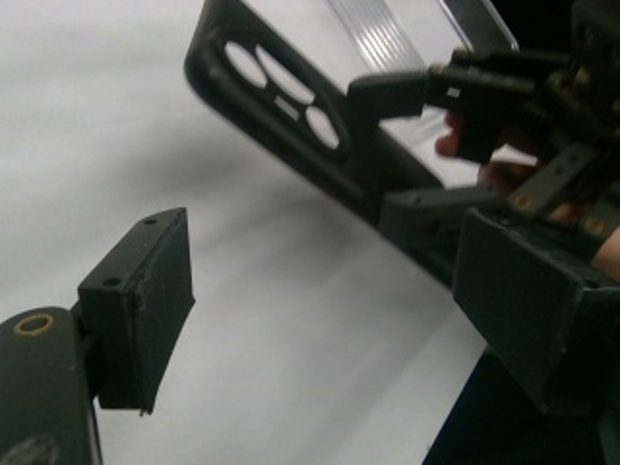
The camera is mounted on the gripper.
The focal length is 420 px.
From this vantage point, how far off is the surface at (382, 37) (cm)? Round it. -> About 38 centimeters.
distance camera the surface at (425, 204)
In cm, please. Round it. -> About 15 centimeters.
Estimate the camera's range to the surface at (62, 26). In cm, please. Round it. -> About 19 centimeters.
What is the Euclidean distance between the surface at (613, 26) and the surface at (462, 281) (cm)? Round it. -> About 13 centimeters.
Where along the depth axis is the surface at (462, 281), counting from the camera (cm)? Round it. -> About 11 centimeters.
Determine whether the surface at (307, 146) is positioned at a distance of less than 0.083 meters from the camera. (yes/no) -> No.
